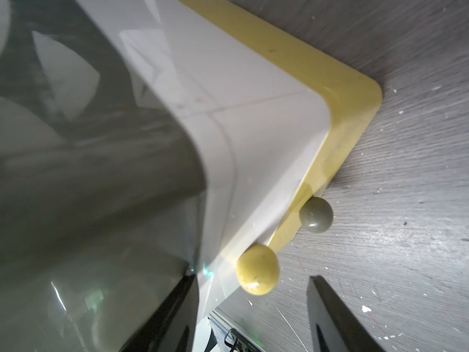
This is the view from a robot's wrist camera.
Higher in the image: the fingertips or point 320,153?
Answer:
In the image, point 320,153 appears higher than the fingertips.
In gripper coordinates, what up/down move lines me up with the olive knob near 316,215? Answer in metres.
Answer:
Shift 0.024 metres down.
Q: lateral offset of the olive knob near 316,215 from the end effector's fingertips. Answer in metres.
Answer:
Just about 0.048 metres right.
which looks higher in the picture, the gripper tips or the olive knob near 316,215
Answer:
In the picture, the olive knob near 316,215 appears higher than the gripper tips.
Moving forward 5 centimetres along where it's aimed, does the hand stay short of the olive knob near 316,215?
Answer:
Yes
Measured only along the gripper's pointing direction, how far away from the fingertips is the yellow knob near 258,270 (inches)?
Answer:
1.2 inches.
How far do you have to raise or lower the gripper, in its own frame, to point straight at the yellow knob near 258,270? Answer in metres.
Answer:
It's 0.028 metres down.
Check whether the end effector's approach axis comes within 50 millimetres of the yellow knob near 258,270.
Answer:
Yes
